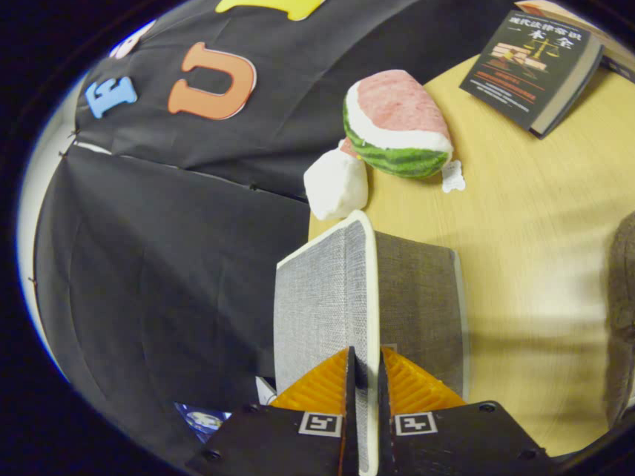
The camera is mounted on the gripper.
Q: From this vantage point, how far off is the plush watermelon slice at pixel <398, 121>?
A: 10.6 inches
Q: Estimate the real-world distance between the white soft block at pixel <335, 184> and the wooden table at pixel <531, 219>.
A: 12.8 inches
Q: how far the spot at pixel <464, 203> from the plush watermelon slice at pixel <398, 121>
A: 6.1 inches
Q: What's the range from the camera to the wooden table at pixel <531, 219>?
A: 7.2 inches
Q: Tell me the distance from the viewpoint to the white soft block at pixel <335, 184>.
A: 16.7 inches
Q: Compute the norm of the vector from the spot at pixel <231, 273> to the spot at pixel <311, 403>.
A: 37.4 inches
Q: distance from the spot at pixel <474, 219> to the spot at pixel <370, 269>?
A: 8.2 inches
